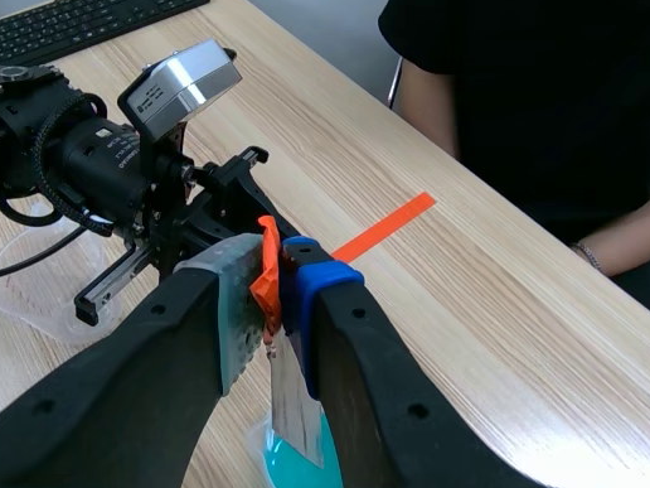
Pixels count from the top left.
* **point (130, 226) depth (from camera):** 27 cm.
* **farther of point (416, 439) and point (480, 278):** Point (480, 278).
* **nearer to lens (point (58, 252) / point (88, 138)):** Point (88, 138).
